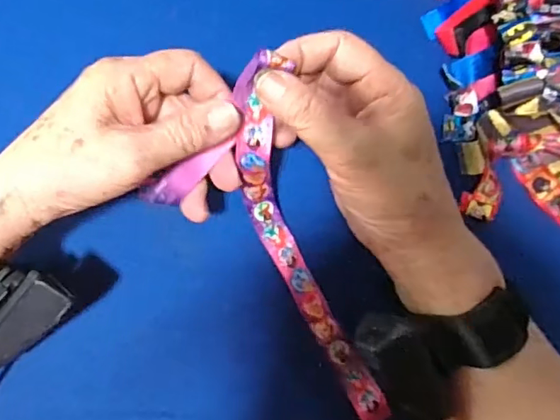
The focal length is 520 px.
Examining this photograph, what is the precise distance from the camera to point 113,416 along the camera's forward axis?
0.326m

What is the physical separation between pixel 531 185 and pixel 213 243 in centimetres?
23.9

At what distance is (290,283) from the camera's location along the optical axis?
0.353m

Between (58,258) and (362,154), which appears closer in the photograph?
(362,154)

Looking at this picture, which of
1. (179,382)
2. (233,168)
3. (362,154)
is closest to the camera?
(362,154)

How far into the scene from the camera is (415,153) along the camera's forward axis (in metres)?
0.278

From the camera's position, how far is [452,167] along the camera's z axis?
407 millimetres

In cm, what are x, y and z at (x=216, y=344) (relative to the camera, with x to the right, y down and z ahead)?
(-4.4, 9.0, 35.0)

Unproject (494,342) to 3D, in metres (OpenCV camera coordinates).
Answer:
(0.113, 0.071, 0.303)

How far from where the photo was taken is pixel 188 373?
0.343 meters

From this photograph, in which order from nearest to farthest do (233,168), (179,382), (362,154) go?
(362,154), (233,168), (179,382)

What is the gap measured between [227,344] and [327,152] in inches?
6.13

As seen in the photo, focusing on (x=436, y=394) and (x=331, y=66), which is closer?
(x=331, y=66)

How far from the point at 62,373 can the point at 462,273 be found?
246 millimetres

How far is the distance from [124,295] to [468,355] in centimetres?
20.8

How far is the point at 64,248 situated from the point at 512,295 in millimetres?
268

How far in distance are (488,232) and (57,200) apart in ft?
1.082

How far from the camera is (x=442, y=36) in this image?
0.410 metres

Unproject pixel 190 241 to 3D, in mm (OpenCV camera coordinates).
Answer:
(-62, 21, 351)

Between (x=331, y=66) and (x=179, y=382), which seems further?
(x=179, y=382)

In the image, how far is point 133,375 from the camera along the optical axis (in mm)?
332

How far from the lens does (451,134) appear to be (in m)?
0.405

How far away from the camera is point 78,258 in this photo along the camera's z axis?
33.0 centimetres
